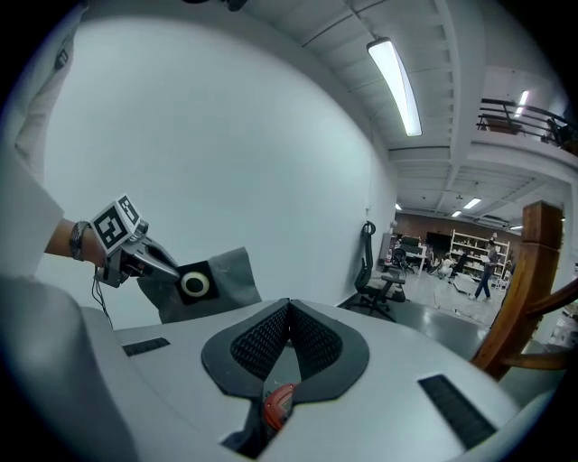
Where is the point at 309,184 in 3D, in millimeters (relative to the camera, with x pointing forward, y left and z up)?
(875, -132, 321)

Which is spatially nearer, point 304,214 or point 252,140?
point 252,140

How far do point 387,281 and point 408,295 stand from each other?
163.0 cm

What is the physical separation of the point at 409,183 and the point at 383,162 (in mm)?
2222

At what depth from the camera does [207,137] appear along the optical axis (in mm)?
468

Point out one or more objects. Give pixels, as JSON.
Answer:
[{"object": "black collar", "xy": [194, 286]}, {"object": "grey dust bag", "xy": [237, 272]}]

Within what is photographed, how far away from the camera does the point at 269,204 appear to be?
2.375ft

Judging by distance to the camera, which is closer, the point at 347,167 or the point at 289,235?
the point at 289,235

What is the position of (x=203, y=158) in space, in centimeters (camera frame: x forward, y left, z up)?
(48.4, 36.7, 31.7)

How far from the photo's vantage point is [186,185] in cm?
46.7

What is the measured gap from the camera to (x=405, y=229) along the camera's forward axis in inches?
184.09

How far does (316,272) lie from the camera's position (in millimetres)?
1104

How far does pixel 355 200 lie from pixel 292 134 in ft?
3.03

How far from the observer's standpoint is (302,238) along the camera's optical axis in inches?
36.30

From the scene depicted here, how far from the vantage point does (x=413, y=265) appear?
367.9cm

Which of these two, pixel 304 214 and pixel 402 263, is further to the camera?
pixel 402 263

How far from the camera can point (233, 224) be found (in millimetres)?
626

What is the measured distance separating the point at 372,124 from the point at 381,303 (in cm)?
241.1
